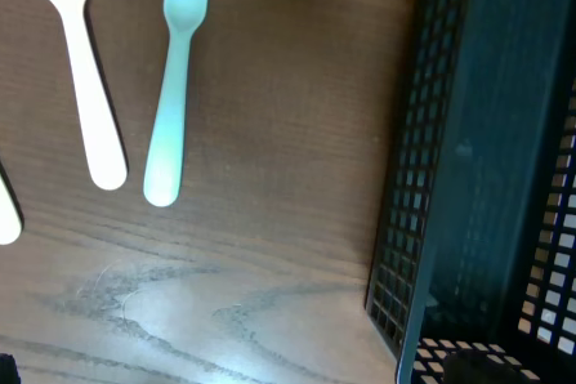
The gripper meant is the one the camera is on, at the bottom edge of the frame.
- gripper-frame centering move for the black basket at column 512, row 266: 18.8 cm right, then 8.3 cm down
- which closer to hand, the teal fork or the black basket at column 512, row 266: The teal fork
